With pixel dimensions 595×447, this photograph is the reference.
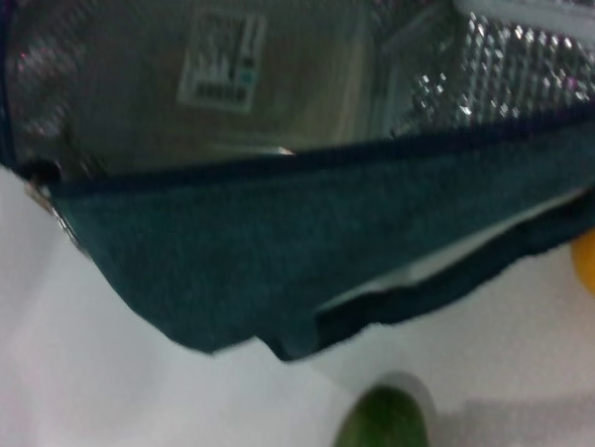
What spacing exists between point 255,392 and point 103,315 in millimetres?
92

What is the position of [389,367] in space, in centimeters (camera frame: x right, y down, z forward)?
(4.1, 6.4, 27.3)

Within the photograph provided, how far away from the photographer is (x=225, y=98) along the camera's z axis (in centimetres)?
25.2

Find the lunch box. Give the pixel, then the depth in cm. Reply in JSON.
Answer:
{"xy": [215, 77], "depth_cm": 25.2}

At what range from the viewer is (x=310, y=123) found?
24.9cm

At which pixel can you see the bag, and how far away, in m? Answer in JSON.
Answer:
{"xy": [285, 249], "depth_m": 0.151}

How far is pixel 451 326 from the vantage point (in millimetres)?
265

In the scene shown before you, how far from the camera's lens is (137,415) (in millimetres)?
313

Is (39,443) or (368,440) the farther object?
(39,443)

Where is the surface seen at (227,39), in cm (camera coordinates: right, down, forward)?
(-2.9, -7.5, 25.1)

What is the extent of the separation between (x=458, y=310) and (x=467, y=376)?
0.093ft

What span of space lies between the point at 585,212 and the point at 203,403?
0.639 feet

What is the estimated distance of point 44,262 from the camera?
1.096ft

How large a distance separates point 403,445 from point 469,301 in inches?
2.60

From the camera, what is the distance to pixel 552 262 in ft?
0.83

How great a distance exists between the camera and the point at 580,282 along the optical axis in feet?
0.81

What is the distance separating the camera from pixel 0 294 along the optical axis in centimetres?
34.1
